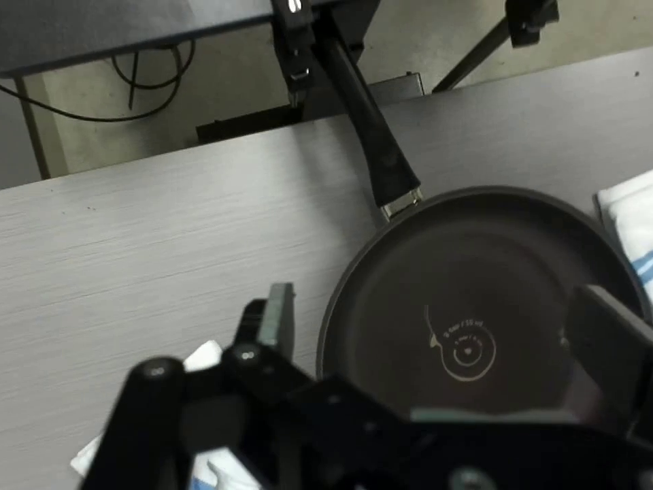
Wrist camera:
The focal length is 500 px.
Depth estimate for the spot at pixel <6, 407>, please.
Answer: 47.3 centimeters
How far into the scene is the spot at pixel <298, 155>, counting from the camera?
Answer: 47.5 centimeters
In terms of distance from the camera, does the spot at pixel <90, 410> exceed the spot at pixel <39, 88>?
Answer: No
